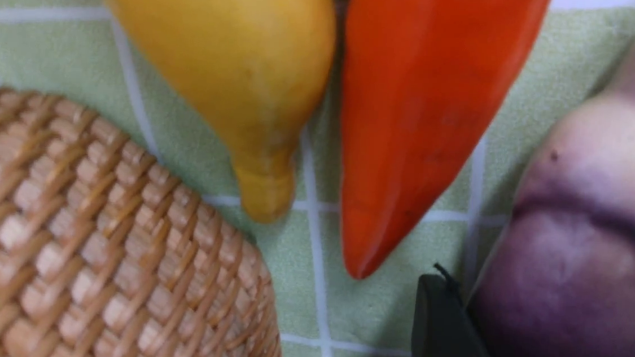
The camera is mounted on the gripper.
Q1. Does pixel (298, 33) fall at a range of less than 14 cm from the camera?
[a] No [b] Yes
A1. [b] Yes

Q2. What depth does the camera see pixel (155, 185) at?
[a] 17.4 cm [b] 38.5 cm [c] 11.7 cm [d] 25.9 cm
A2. [c] 11.7 cm

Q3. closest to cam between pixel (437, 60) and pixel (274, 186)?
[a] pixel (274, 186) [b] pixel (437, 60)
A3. [b] pixel (437, 60)

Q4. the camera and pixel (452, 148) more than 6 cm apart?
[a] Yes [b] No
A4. [a] Yes

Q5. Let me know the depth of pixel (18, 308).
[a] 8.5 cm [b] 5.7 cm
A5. [a] 8.5 cm

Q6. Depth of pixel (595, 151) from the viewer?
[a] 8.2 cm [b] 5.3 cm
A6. [a] 8.2 cm

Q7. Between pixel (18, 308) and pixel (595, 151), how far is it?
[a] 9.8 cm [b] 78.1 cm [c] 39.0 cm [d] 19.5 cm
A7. [a] 9.8 cm

